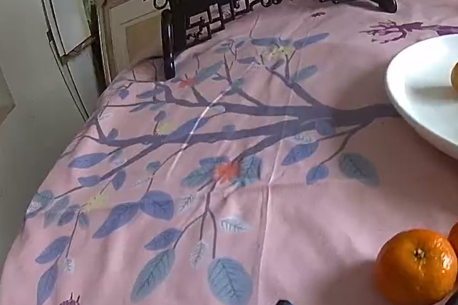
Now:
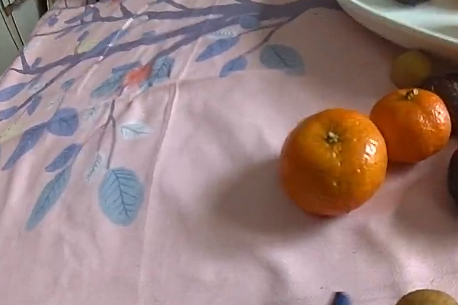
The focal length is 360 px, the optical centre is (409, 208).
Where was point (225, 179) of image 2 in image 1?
[324, 276]
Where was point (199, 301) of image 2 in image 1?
out of view
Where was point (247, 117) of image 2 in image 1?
[336, 223]
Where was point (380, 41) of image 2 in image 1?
[440, 152]
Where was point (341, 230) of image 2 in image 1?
out of view
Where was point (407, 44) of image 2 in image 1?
out of view
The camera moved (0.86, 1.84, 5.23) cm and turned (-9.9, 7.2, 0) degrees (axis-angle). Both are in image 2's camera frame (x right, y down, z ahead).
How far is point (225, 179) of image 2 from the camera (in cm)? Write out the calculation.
Match in image 1: (324, 276)
Lens distortion: too large to triangulate
Depth ~ 15.2 cm
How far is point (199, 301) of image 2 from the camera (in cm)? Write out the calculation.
Match in image 1: out of view, so can't triangulate
Depth ~ 12.0 cm
